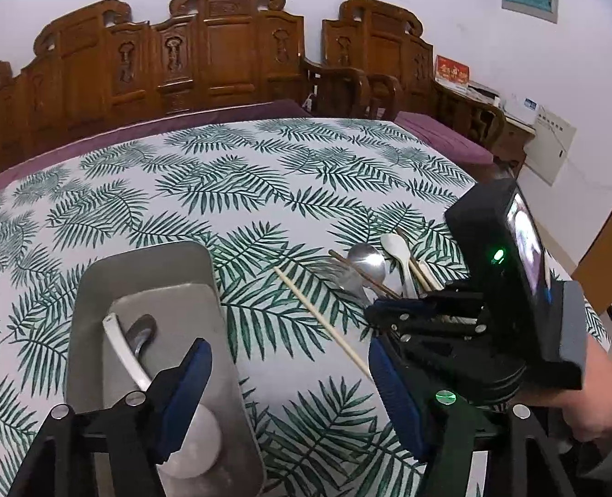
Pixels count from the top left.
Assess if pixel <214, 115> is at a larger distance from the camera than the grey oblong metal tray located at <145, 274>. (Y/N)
Y

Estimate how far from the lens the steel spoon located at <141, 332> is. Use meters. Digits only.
0.21

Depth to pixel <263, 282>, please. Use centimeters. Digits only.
27

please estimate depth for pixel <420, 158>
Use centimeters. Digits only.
57

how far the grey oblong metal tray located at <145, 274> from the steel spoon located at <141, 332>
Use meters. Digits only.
0.05

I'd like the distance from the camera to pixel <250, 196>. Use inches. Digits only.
15

